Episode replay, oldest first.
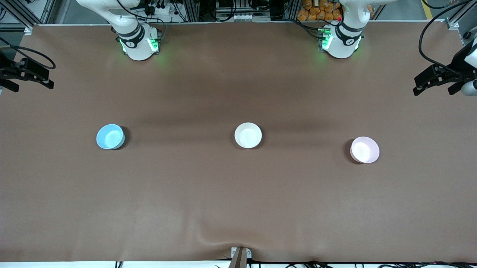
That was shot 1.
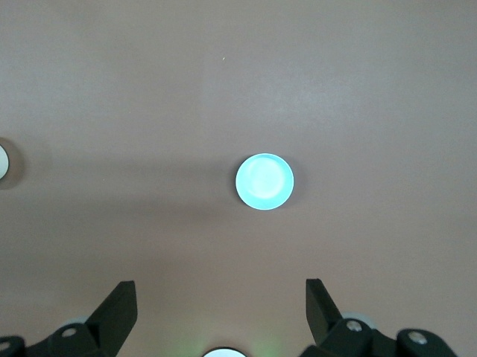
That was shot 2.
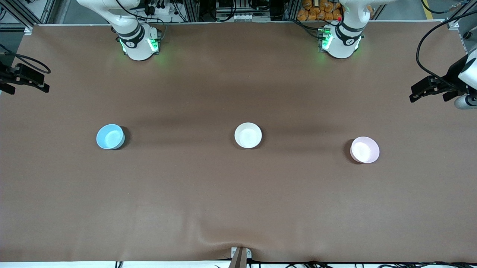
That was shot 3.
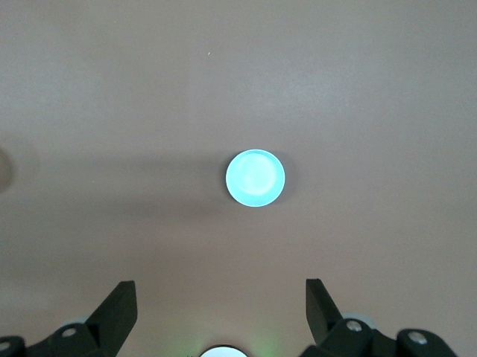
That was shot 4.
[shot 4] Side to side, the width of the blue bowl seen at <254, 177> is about 126 mm.
